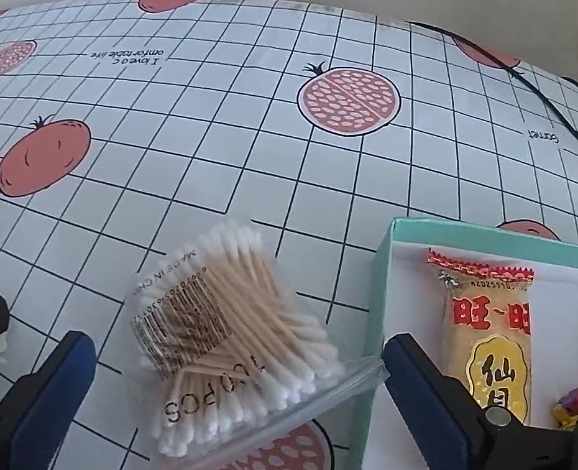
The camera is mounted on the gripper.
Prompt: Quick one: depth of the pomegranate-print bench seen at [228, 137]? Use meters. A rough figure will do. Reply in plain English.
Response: I'd say 0.21 m.

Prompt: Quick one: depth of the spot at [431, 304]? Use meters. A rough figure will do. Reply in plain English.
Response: I'd say 0.16 m.

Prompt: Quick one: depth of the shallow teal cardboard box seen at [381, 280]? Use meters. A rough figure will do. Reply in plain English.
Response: I'd say 0.15 m.

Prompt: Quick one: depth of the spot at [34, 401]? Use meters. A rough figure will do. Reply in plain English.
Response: I'd say 0.07 m.

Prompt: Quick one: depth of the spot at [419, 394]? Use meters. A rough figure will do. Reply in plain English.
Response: I'd say 0.09 m.

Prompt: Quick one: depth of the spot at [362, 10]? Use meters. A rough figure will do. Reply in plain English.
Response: I'd say 0.36 m.

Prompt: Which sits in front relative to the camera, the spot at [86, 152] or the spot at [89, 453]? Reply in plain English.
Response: The spot at [89, 453].

